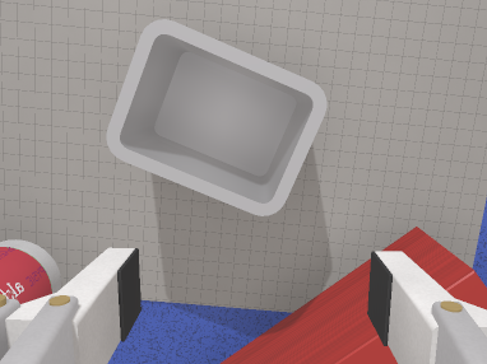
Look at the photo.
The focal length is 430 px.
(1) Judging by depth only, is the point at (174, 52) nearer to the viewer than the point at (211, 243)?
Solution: yes
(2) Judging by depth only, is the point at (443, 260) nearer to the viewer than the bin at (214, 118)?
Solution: yes
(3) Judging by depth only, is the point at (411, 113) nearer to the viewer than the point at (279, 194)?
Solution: no
